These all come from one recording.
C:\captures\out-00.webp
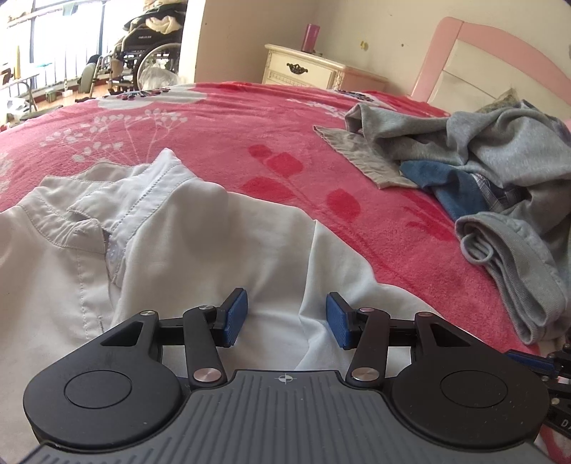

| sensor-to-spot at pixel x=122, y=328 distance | 7.5 centimeters. |
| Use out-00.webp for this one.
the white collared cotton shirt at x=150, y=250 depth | 14.5 centimeters. |
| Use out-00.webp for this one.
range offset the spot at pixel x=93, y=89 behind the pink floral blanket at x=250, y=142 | 103.9 centimeters. |
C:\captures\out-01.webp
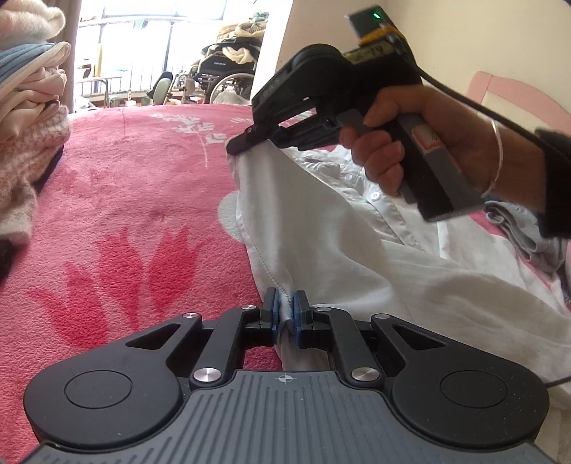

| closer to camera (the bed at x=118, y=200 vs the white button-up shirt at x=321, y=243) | The white button-up shirt. |
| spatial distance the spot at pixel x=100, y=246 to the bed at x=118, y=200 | 6.9 centimeters. |
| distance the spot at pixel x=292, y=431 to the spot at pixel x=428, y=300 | 17.7 centimeters. |
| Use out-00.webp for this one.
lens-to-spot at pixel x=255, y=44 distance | 126.1 centimeters. |
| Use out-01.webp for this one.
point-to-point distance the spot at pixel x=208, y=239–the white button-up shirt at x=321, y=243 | 8.9 centimeters. |
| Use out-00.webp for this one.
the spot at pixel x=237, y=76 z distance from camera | 133.9 centimeters. |
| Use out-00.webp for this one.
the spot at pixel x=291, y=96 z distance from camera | 53.2 centimeters. |
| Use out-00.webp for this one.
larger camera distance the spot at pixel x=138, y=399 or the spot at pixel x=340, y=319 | The spot at pixel x=340, y=319. |
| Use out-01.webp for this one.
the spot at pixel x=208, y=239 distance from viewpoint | 20.4 centimeters. |
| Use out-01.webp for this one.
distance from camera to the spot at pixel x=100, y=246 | 16.5 centimeters. |
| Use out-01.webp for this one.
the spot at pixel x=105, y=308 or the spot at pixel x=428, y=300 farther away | The spot at pixel x=428, y=300. |
